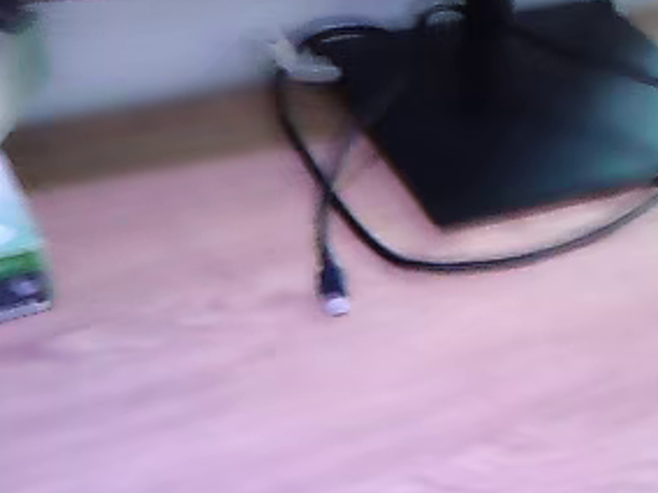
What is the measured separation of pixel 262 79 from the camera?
574 mm

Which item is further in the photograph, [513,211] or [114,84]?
[114,84]

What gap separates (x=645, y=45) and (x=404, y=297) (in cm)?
26.1

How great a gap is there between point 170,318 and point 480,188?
154mm

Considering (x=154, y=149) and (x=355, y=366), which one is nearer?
(x=355, y=366)

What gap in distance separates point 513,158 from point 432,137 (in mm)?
42

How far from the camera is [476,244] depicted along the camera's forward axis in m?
0.453

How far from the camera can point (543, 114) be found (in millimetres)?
528

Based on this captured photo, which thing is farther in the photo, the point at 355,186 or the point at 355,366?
the point at 355,186

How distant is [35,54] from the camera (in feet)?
1.626

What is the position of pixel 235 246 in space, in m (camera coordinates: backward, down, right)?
(-0.453, 0.000, -0.039)

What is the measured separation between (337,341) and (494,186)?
0.123 meters

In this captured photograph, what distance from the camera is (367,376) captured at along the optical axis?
38.7 cm

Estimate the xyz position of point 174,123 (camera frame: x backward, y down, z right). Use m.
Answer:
(-0.538, -0.060, -0.075)

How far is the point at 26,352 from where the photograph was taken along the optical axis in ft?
1.314

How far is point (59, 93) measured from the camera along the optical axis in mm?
537

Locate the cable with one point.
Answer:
(351, 221)

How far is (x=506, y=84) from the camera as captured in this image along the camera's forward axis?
0.554 m
